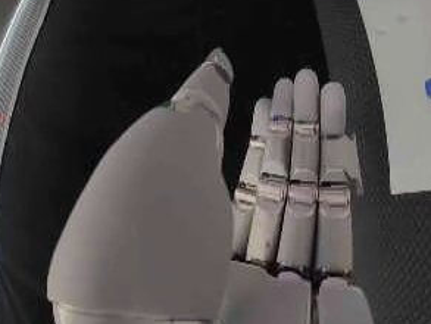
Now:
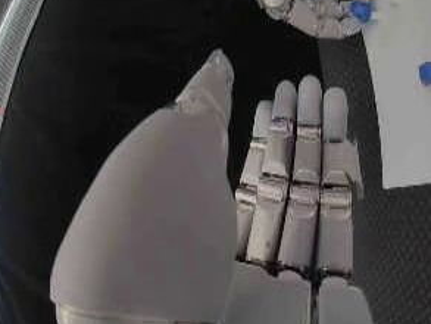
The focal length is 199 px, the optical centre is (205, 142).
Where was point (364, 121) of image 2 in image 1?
[374, 130]
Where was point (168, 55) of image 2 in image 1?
[173, 61]
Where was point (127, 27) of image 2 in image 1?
[131, 34]
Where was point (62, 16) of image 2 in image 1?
[66, 24]
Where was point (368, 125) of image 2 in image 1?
[378, 134]
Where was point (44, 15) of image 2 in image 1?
[48, 23]
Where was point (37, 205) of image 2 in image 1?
[44, 213]
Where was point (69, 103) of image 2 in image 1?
[75, 111]
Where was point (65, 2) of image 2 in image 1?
[68, 9]
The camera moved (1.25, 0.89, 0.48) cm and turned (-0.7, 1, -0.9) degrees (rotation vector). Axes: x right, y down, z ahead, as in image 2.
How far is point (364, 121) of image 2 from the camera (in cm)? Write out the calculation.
Match in image 1: (374, 130)
Lens distortion: too large to triangulate
Depth ≈ 21.7 cm
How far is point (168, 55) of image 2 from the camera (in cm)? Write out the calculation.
Match in image 1: (173, 61)
Lens distortion: too large to triangulate
Depth ≈ 79.3 cm
